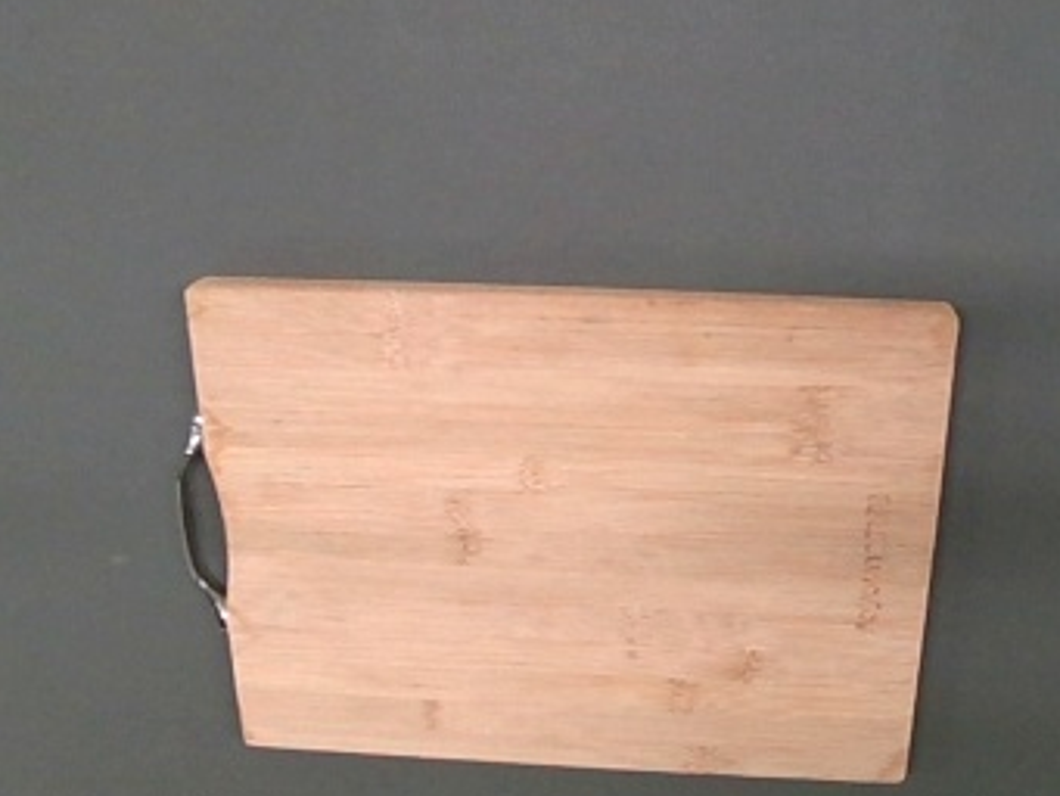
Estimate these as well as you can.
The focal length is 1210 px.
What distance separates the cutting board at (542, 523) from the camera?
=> about 549 millimetres
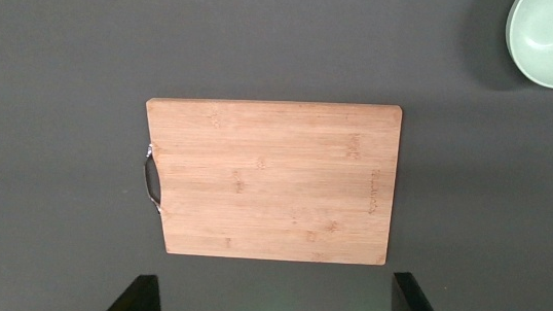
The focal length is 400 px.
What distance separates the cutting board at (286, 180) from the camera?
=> about 547 millimetres
